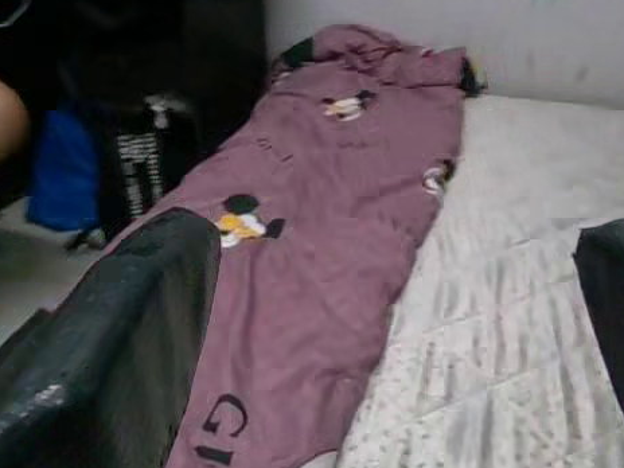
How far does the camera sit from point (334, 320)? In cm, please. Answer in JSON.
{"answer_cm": 60.2}
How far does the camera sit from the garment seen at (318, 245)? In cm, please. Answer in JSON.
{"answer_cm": 72.0}
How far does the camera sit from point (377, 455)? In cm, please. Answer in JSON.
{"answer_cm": 49.5}
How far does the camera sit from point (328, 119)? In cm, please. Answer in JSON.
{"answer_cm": 105.9}
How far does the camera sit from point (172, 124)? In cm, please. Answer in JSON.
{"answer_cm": 125.0}
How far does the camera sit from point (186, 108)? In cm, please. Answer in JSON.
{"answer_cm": 121.4}
